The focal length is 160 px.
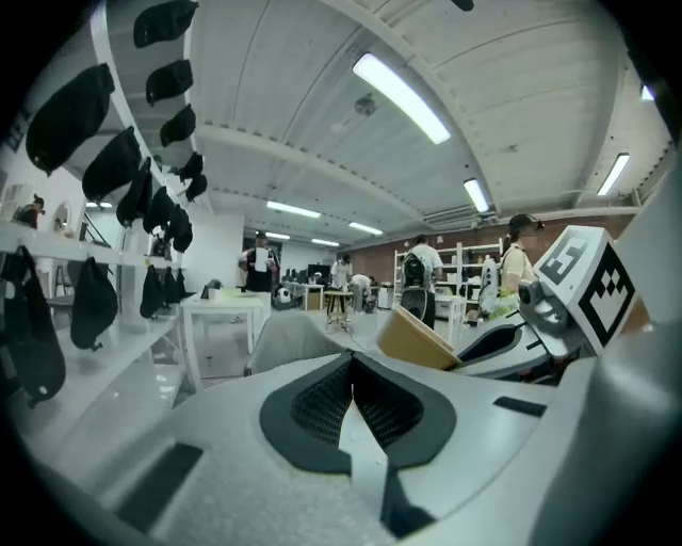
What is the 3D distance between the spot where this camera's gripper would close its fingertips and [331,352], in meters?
0.797

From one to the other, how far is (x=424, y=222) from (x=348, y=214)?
6.854ft

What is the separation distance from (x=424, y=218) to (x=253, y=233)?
5.125 meters

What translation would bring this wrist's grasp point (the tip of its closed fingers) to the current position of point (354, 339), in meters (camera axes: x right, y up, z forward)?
(0.125, -0.976, 2.260)

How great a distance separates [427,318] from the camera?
1673 millimetres

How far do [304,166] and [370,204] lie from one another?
1.961 m

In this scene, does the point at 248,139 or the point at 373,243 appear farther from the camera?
the point at 373,243

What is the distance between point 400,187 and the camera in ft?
9.541

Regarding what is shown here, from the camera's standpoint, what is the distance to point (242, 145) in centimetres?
162.4

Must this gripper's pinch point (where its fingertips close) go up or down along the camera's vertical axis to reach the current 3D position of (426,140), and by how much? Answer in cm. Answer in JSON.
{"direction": "up", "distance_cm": 181.9}

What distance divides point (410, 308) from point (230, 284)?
4785 millimetres

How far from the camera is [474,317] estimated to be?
2950mm

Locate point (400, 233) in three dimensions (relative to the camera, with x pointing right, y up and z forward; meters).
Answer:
(1.668, 1.221, 4.722)

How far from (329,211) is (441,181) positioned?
2.865 metres

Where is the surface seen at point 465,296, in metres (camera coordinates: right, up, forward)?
(2.702, -0.548, 3.147)

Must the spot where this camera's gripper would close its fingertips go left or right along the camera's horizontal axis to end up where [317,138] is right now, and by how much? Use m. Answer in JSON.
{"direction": "left", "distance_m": 0.399}

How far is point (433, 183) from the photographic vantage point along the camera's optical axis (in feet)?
8.611

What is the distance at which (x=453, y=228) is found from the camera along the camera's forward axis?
3.791m

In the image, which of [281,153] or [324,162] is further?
[324,162]

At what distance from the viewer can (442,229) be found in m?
4.016

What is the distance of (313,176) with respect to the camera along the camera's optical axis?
2699 mm

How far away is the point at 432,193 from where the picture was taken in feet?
9.695

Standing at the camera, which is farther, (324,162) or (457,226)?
(457,226)

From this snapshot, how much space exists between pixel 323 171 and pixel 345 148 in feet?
1.662

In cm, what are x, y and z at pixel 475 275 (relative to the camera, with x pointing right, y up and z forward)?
(295.8, -6.5, 308.9)

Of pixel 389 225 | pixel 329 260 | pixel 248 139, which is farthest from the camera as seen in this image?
pixel 329 260

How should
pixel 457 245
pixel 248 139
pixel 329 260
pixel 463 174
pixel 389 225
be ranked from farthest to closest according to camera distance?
1. pixel 329 260
2. pixel 389 225
3. pixel 457 245
4. pixel 463 174
5. pixel 248 139
